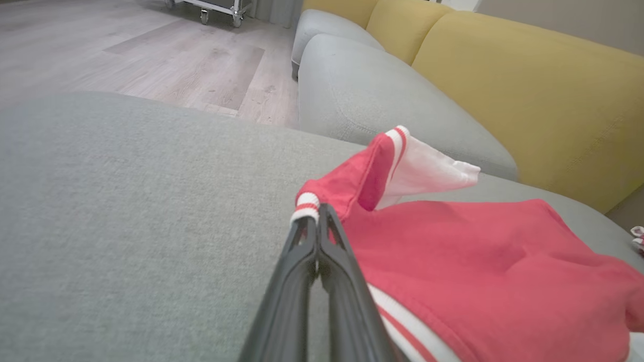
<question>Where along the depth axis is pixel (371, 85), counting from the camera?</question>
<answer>~748 mm.</answer>
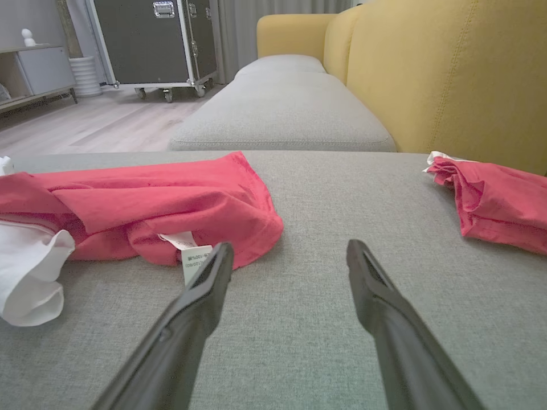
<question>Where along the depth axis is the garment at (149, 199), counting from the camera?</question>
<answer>~219 mm.</answer>
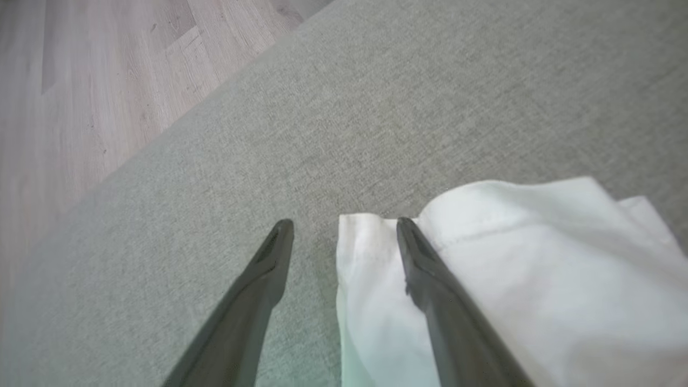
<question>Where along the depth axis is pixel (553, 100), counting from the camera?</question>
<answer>~104 mm.</answer>
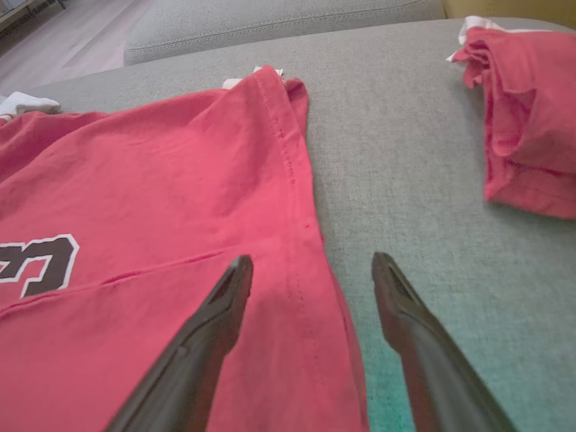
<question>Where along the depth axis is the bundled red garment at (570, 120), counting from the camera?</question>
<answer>~108 mm.</answer>
